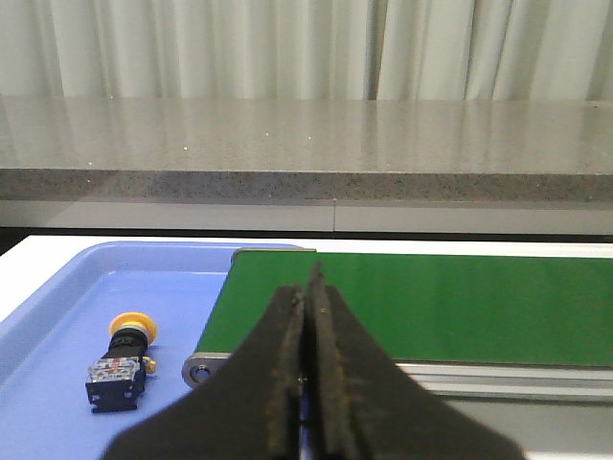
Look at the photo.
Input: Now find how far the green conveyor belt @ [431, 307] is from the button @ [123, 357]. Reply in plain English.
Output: Straight-line distance, the button @ [123, 357] to the green conveyor belt @ [431, 307]: 235 millimetres.
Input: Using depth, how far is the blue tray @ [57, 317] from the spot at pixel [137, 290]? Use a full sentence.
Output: Measured point to point, the blue tray @ [57, 317] and the spot at pixel [137, 290] are 77 millimetres apart.
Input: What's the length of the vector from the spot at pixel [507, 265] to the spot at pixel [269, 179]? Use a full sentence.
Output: Measured point to point, the spot at pixel [507, 265] and the spot at pixel [269, 179] are 300 millimetres apart.
